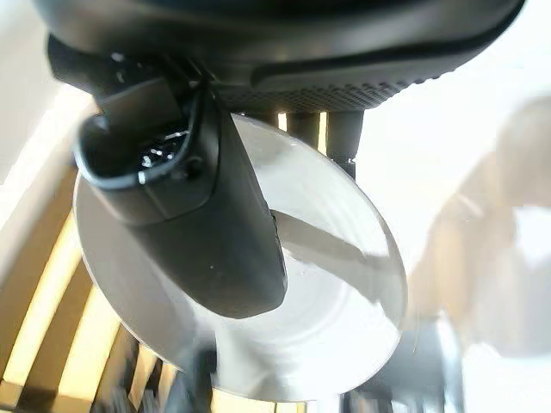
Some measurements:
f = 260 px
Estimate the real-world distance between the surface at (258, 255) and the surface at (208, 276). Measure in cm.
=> Around 1.6 cm.
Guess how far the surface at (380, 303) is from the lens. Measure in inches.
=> Around 4.7 in.
